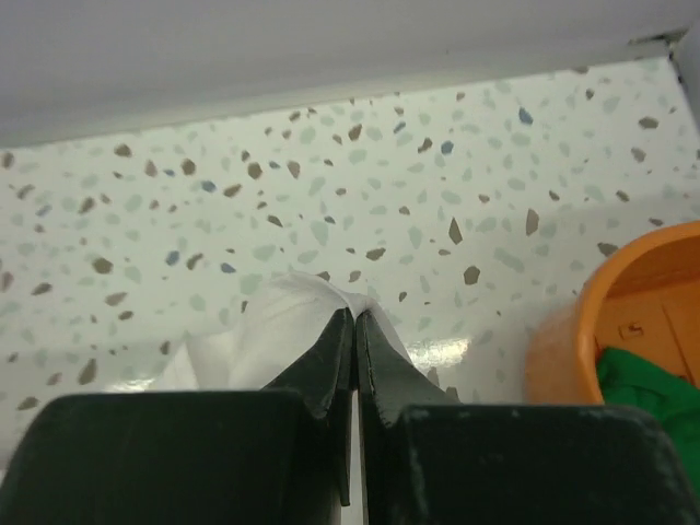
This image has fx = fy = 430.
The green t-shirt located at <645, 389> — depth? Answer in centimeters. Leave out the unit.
32.0

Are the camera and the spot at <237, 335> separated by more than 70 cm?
no

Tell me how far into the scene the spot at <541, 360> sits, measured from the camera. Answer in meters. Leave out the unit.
0.316

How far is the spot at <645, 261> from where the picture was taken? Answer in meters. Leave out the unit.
0.250

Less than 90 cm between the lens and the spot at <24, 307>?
yes

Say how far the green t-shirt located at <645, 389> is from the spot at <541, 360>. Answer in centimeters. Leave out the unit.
8.4

